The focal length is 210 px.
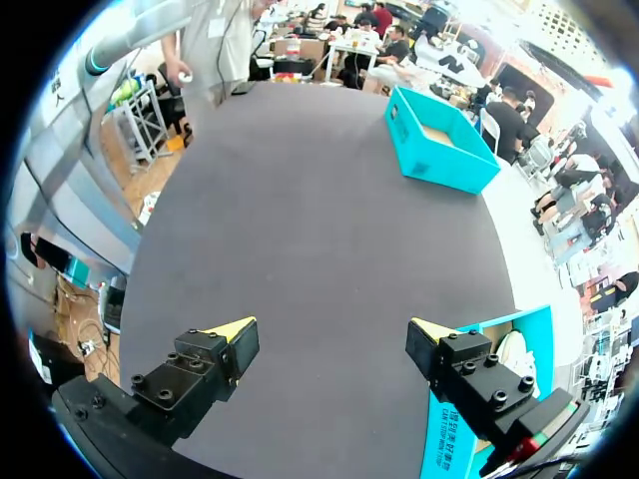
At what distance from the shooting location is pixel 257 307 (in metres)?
0.333

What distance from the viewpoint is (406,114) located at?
0.498m

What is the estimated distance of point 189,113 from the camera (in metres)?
0.707

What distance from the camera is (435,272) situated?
1.373 ft

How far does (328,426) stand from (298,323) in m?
0.197

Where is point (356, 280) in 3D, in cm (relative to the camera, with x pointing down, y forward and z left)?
(6.5, 38.4, -4.2)

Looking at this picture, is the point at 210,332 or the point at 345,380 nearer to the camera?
the point at 210,332

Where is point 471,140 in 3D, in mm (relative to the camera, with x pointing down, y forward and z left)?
(-381, 570, -498)

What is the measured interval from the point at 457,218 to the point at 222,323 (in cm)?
60.8

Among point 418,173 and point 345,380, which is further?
point 418,173

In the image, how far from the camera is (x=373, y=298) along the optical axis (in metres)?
0.374

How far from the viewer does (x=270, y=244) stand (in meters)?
0.388

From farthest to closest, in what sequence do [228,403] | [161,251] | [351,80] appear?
[351,80], [161,251], [228,403]

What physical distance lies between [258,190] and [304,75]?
7.597 feet

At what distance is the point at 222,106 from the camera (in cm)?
59.8

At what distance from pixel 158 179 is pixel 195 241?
166.0 centimetres

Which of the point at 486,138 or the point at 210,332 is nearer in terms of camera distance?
the point at 210,332

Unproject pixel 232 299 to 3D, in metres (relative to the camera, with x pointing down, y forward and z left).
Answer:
(0.096, 0.330, 0.179)

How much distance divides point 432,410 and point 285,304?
34.8 centimetres

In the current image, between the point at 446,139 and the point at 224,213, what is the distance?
84.3 cm

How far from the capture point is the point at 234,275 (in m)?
0.349

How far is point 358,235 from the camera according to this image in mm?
428

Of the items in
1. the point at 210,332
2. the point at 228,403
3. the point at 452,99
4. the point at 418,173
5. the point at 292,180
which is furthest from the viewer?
the point at 452,99
